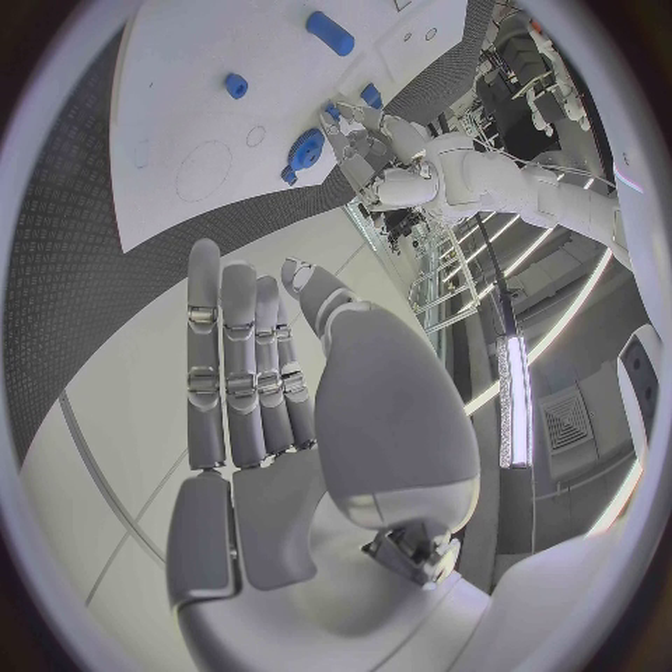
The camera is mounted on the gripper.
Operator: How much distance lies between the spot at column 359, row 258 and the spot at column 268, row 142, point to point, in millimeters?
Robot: approx 1215 mm
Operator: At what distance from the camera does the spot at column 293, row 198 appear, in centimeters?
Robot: It's roughly 35.6 cm from the lens.
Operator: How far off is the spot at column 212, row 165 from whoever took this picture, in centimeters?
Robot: Depth: 13.9 cm.
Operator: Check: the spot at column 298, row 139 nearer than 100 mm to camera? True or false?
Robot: False
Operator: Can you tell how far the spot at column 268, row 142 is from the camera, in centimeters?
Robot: 17.0 cm or so.
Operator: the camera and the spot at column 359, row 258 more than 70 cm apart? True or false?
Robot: True
